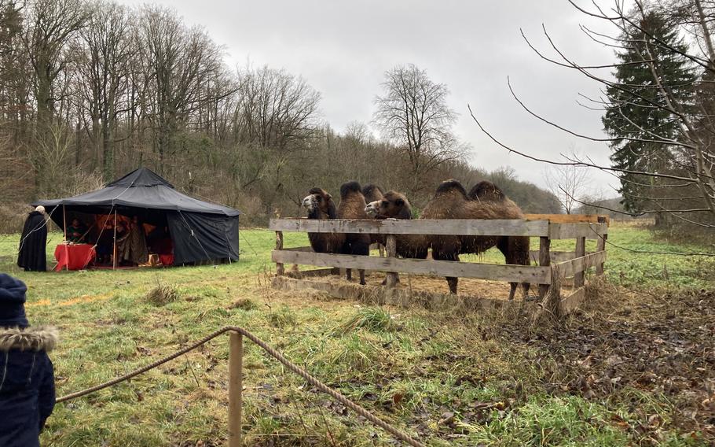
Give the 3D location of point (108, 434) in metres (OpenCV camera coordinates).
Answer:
(-1.87, 1.59, 3.44)

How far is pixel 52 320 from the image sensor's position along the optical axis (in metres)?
6.94

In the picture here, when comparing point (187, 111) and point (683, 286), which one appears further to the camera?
point (187, 111)

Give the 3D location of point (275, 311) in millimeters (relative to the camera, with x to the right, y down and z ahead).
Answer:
(-1251, 1335, 6945)

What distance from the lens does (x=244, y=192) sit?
36.0 m

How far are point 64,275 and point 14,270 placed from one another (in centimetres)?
170

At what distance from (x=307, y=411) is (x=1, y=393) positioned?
2.06 m

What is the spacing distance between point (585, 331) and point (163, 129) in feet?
112

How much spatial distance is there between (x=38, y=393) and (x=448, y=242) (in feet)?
21.1

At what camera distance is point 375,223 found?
7.93m

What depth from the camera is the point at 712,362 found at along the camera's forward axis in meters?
4.38

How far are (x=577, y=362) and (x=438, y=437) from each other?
1932mm

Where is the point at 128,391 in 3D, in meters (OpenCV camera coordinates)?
(-2.10, 1.54, 4.18)

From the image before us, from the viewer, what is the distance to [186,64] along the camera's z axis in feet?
118

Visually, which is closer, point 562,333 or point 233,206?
point 562,333

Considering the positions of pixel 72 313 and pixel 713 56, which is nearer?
pixel 713 56

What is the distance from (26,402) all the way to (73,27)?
107ft

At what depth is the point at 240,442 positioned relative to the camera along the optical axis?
117 inches

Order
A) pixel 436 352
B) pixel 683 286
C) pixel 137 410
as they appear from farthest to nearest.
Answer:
pixel 683 286 → pixel 436 352 → pixel 137 410

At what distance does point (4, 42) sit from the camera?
56.5ft

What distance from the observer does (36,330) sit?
99.0 inches

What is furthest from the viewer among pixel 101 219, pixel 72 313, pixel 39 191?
pixel 39 191

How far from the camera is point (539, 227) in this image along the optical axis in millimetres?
6102
